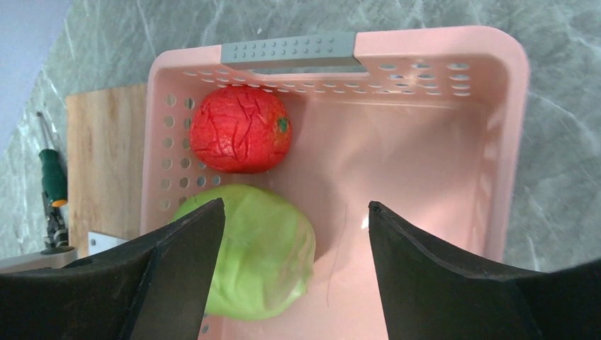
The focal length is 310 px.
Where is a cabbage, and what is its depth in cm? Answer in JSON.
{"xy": [264, 267], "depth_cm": 17.6}
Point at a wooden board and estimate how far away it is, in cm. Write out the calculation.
Location: (105, 111)
Edge pixels: (105, 89), (108, 234)
Size in pixels = √((108 - 105)² + (234 - 89)²) = 145 px
Physical size ≈ 16.9 cm
Depth = focal length · physical size / size in pixels = 310 · 16.9 / 145 = 36.1 cm
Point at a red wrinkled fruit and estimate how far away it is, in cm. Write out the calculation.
Location: (241, 130)
Edge pixels: (191, 129), (291, 129)
Size in pixels = 291 - 191 = 100 px
Physical size ≈ 7.0 cm
Depth = focal length · physical size / size in pixels = 310 · 7.0 / 100 = 21.7 cm
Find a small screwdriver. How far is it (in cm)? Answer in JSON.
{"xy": [53, 173], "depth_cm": 41.3}
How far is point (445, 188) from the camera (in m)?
0.192
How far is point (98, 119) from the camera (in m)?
0.362
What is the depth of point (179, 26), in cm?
30.9
